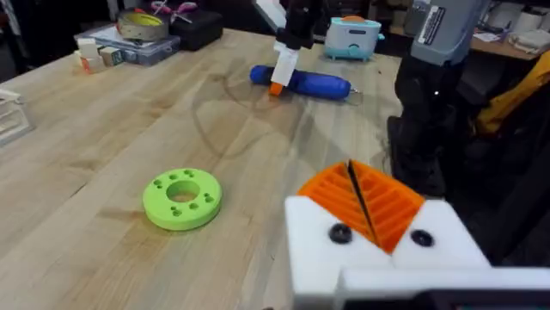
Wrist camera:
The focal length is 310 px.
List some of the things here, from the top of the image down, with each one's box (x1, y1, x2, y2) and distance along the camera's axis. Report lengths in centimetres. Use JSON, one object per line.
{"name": "black case", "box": [170, 9, 223, 51], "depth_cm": 79.5}
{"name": "tape roll", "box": [118, 11, 168, 41], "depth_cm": 68.0}
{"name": "light blue toy toaster", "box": [325, 16, 385, 61], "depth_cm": 80.3}
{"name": "clear plastic box", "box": [75, 24, 180, 66], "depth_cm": 66.9}
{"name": "small wooden block", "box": [77, 38, 99, 59], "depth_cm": 60.7}
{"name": "small wooden block", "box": [100, 46, 124, 66], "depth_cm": 65.6}
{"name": "small wooden block", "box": [73, 50, 83, 67], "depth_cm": 68.6}
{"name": "small wooden block", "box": [81, 57, 106, 74], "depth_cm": 62.5}
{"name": "blue screwdriver", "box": [250, 65, 357, 100], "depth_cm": 61.5}
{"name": "green plastic ring", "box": [143, 168, 222, 231], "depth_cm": 34.1}

